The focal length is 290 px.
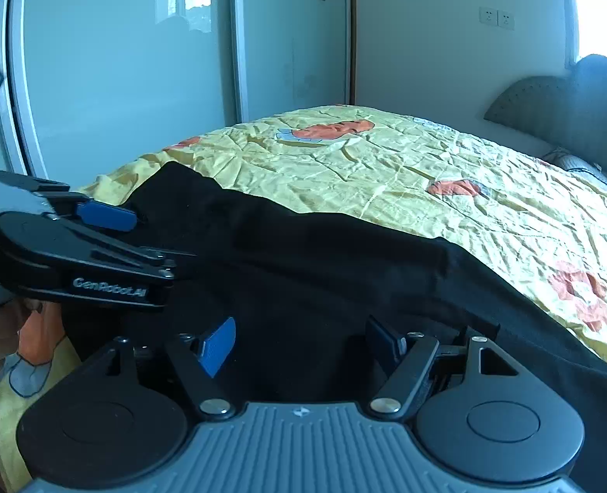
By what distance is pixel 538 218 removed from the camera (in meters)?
0.306

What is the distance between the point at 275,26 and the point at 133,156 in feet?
2.759

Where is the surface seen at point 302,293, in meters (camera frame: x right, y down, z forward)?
(-0.001, 0.028, 0.174)

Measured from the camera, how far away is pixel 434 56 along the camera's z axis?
1090mm

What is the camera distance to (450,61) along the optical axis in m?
1.049

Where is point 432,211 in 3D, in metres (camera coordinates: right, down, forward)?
(0.150, -0.042, 0.311)

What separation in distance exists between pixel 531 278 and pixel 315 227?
0.710 ft

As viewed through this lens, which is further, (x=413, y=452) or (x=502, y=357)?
(x=502, y=357)

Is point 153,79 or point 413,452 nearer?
point 413,452

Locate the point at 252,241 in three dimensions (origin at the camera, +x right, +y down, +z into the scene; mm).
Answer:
(-38, -4, 212)

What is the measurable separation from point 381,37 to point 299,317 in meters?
1.621

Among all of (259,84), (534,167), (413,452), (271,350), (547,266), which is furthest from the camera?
(259,84)

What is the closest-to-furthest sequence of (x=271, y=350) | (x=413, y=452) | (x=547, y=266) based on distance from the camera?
(x=413, y=452)
(x=271, y=350)
(x=547, y=266)

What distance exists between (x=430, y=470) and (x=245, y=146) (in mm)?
510

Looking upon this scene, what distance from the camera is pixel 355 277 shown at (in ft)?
0.593

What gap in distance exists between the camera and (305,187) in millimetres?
353

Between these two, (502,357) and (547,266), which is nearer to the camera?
(502,357)

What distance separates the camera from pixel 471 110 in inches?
43.34

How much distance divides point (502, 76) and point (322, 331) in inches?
56.43

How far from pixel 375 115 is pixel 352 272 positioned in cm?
69.9

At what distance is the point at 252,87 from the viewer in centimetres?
112.6

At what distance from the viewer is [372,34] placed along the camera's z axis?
1228mm

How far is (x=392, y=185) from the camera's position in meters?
0.363
